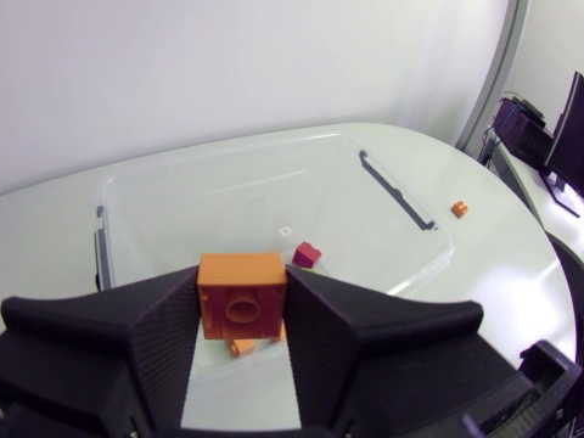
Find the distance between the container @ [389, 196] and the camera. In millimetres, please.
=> 295 mm.
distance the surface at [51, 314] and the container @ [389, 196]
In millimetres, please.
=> 305 mm.
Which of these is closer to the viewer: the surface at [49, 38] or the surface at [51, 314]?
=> The surface at [51, 314].
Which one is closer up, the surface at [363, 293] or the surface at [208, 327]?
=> The surface at [363, 293].
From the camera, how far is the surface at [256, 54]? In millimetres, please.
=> 468 mm.
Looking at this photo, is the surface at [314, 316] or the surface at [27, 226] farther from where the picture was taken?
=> The surface at [27, 226].
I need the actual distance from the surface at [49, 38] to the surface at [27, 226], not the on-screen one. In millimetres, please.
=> 325 mm.
